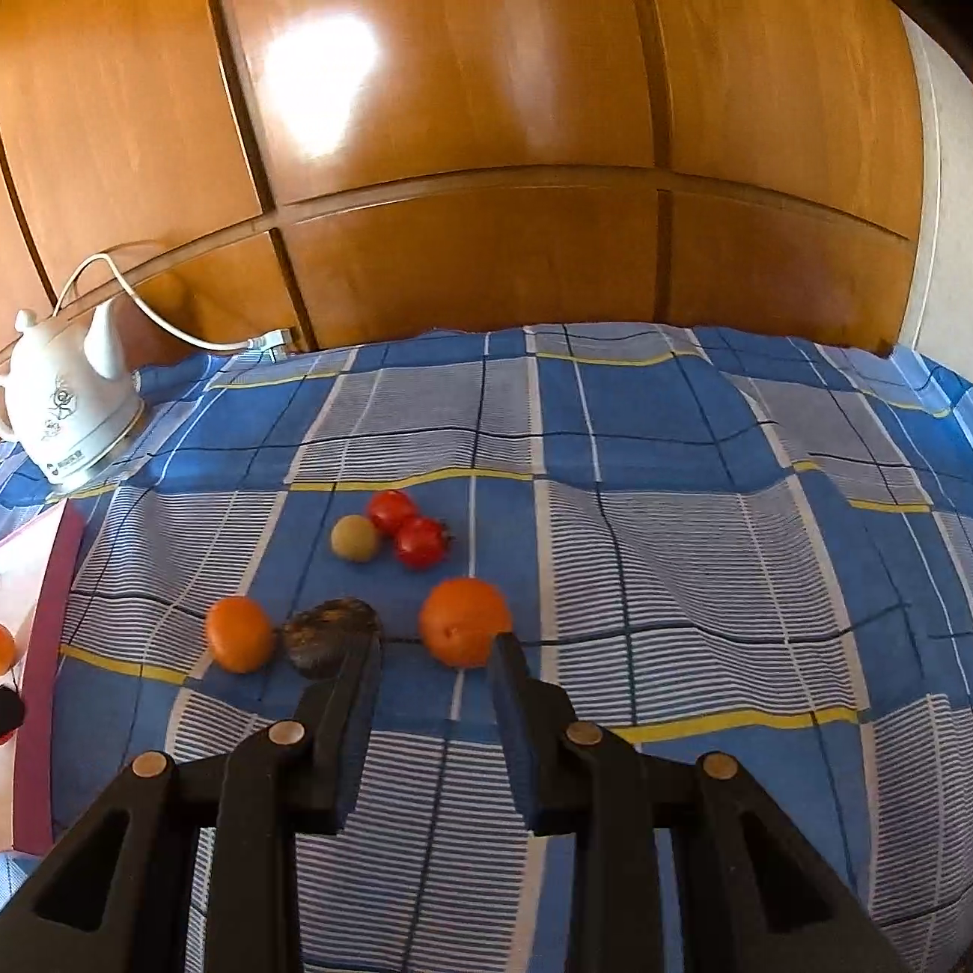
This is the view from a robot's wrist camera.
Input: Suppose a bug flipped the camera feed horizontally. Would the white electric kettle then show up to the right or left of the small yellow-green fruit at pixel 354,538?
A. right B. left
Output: A
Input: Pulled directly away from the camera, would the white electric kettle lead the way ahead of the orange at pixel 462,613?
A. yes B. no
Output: A
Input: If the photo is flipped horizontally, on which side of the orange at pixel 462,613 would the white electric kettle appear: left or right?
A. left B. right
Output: B
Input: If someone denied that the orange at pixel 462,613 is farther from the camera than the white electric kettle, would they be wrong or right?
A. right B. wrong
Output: A
